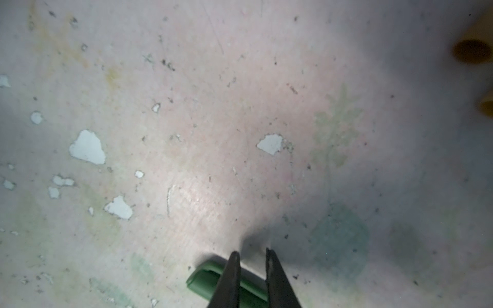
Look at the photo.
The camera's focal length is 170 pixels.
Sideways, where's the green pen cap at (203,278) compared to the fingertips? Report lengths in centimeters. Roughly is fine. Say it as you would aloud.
Three centimetres to the left

